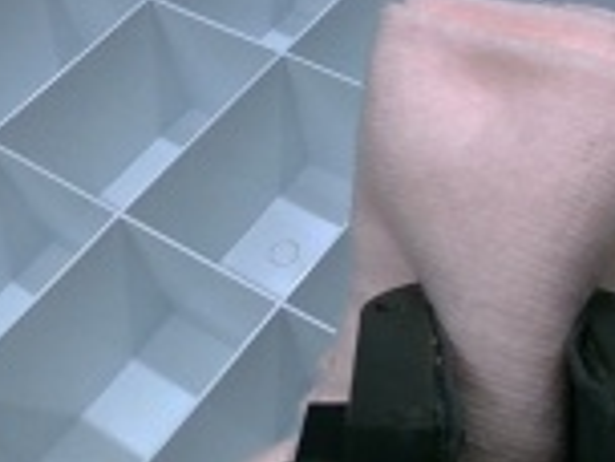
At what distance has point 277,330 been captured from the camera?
238mm

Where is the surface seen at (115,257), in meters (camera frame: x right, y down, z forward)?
(-0.057, 0.009, 0.275)

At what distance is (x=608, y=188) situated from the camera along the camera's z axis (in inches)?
3.38

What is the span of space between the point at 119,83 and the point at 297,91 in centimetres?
7.1

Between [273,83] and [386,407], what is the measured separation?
244 mm

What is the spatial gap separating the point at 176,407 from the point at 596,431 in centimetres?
22.9

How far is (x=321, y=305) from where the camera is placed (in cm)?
25.8

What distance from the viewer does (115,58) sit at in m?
0.336

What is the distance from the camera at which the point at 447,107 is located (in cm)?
9.4

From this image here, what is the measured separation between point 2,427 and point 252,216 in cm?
11.4

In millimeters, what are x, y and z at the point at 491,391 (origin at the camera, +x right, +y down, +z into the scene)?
(19, 17, 89)

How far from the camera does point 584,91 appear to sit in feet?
0.286

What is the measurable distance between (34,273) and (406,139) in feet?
0.868

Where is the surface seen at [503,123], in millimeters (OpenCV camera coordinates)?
(21, -11, 91)

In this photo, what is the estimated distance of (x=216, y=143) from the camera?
0.299 meters

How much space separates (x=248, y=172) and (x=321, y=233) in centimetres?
3.5

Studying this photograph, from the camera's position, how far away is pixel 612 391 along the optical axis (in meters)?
0.076

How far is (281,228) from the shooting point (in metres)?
0.332
